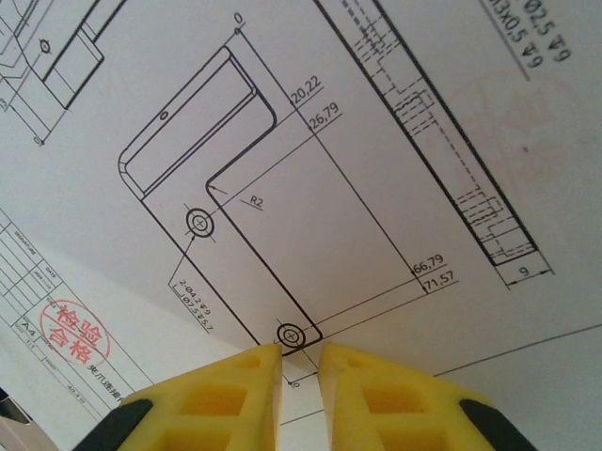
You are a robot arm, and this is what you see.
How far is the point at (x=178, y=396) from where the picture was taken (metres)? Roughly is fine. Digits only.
0.07
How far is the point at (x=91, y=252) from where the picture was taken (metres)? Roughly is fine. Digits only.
0.10
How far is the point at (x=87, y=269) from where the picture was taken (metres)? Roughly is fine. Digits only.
0.10
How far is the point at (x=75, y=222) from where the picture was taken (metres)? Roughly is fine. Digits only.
0.10
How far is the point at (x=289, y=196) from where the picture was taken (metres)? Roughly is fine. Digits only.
0.08
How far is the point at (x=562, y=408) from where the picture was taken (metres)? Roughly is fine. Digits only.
0.07
